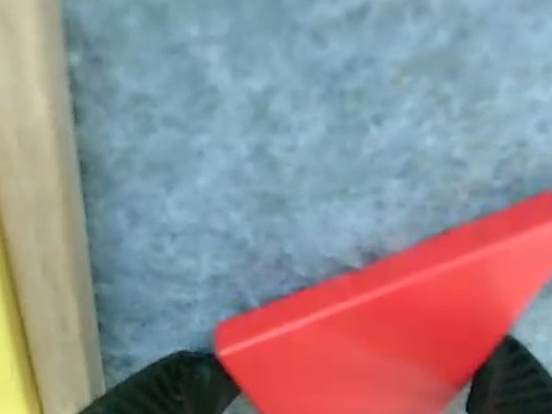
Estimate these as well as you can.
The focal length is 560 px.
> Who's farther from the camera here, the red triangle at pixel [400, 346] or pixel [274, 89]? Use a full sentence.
Looking at the red triangle at pixel [400, 346] and pixel [274, 89], the one further back is the red triangle at pixel [400, 346].
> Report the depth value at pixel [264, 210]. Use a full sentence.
Looking through the camera, pixel [264, 210] is about 4.0 inches away.
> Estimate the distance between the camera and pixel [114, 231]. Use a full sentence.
The camera depth at pixel [114, 231] is 4.0 inches.
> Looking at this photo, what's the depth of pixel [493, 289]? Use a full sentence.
Pixel [493, 289] appears at a camera distance of 4.1 inches.
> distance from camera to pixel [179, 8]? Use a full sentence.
The camera is separated from pixel [179, 8] by 3.3 inches.
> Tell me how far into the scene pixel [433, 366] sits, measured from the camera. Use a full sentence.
The z-distance from the camera to pixel [433, 366] is 4.6 inches.
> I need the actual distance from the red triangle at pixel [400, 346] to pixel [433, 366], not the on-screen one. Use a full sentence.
Going straight from the red triangle at pixel [400, 346] to pixel [433, 366] covers 0.4 inches.
